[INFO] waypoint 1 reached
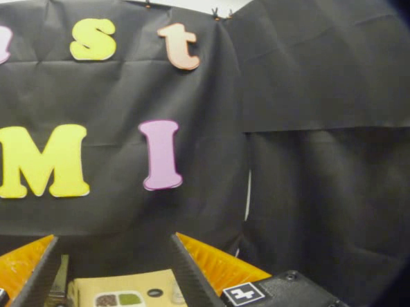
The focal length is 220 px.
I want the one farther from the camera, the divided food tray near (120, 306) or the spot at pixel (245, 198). For the divided food tray near (120, 306) versus the spot at pixel (245, 198), the deeper object is the spot at pixel (245, 198).
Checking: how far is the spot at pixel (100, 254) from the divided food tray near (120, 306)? A straight line from the spot at pixel (100, 254) to the divided food tray near (120, 306) would be 30.1 centimetres long.
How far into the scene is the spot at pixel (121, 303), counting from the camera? Seen from the camera, the spot at pixel (121, 303) lies at a depth of 52.1 centimetres.
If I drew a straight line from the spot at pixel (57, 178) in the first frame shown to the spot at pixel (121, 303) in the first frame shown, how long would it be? The distance separating the spot at pixel (57, 178) in the first frame shown and the spot at pixel (121, 303) in the first frame shown is roughly 57.5 centimetres.
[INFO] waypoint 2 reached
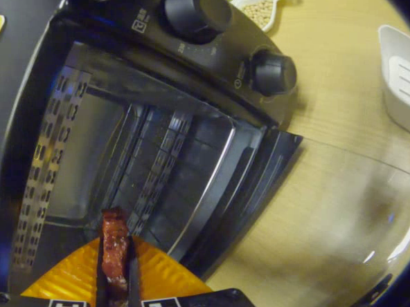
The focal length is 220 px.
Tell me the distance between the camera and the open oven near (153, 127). In camera coordinates, the open oven near (153, 127) has a depth of 27.1 centimetres.
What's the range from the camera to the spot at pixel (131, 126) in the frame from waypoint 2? The spot at pixel (131, 126) in the frame from waypoint 2 sits 30.5 centimetres from the camera.
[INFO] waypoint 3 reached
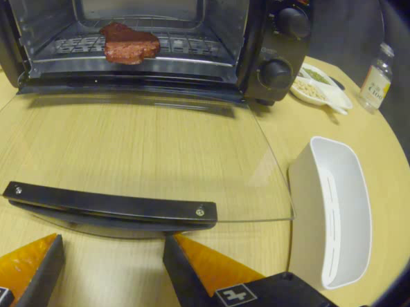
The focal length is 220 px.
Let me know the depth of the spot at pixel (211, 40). Relative to the camera, the spot at pixel (211, 40) sits at a depth of 30.9 centimetres.
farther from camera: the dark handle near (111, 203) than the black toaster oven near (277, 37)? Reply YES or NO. NO
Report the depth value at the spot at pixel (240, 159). Relative to the camera, the spot at pixel (240, 159) sits at a depth of 22.3 centimetres.
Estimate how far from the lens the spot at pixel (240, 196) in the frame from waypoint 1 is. Looking through the camera, the spot at pixel (240, 196) in the frame from waypoint 1 is about 99.6 centimetres away.
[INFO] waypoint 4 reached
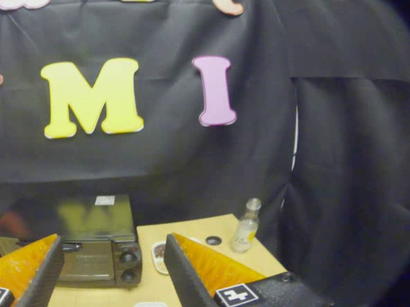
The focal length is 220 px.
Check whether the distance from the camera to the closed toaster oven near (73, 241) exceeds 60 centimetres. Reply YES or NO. NO
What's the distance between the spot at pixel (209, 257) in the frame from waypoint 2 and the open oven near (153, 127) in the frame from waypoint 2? As the crow flies, the spot at pixel (209, 257) in the frame from waypoint 2 to the open oven near (153, 127) in the frame from waypoint 2 is 18.3 centimetres.
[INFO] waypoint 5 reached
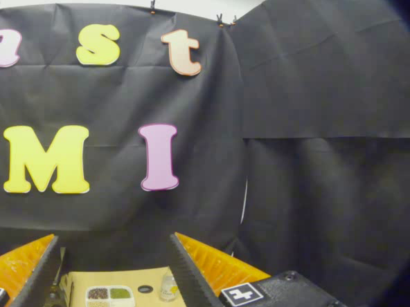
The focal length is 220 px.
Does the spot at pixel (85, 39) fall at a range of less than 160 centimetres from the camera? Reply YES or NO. YES
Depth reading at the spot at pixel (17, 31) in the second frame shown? The distance from the camera to the spot at pixel (17, 31) in the second frame shown is 30.1 centimetres.
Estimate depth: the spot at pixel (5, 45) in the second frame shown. The spot at pixel (5, 45) in the second frame shown lies at roughly 29.3 centimetres from the camera.
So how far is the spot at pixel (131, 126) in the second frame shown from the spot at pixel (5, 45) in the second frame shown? As the crow flies, the spot at pixel (131, 126) in the second frame shown to the spot at pixel (5, 45) in the second frame shown is 40.4 centimetres.
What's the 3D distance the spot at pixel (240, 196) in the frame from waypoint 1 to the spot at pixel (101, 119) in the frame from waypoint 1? Going straight from the spot at pixel (240, 196) in the frame from waypoint 1 to the spot at pixel (101, 119) in the frame from waypoint 1 covers 70.4 centimetres.
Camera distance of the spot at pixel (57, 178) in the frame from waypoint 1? In camera coordinates, the spot at pixel (57, 178) in the frame from waypoint 1 has a depth of 67.2 centimetres.
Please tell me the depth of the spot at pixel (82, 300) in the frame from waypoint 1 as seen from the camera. In camera coordinates, the spot at pixel (82, 300) in the frame from waypoint 1 has a depth of 50.0 centimetres.
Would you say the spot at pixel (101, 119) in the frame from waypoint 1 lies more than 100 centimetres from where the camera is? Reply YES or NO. NO
